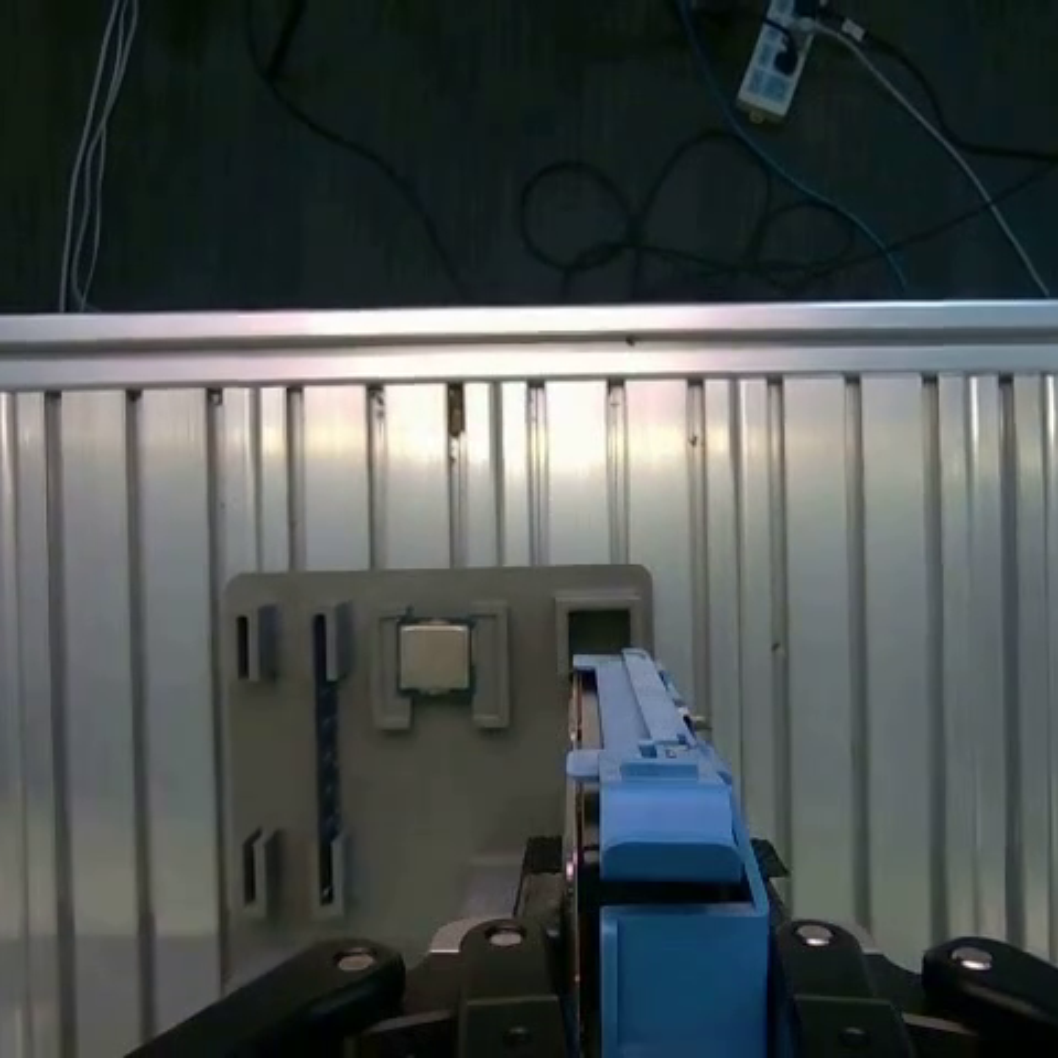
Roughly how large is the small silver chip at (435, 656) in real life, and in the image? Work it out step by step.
Real size ≈ 3.3 cm
Endpoints: (435, 622), (435, 693)
Size in pixels = 693 - 622 = 71 px
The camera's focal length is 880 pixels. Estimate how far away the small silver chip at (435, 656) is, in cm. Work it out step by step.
Distance from the camera = focal length * real size / size in pixels = 880 * 3.3 / 71 = 40.9 cm
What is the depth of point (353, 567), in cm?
43.4
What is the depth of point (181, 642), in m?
0.431
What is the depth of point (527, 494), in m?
0.436
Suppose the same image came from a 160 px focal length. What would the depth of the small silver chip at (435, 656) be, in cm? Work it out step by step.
Distance from the camera = focal length * real size / size in pixels = 160 * 3.3 / 71 = 7.4 cm
